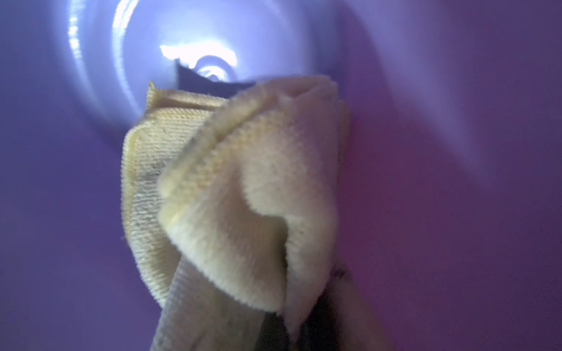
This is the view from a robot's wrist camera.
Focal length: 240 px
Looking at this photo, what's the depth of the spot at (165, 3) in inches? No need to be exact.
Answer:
It's about 4 in away.
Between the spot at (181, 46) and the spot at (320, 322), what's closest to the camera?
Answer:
The spot at (320, 322) is closer.
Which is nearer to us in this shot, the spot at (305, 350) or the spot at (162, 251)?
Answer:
The spot at (305, 350) is nearer.
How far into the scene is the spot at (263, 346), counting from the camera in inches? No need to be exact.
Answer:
Its depth is about 3 in.
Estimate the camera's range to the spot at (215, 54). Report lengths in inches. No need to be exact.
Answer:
Somewhere near 5 in.
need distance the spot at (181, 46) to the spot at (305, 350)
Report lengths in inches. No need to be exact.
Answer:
It's about 5 in.
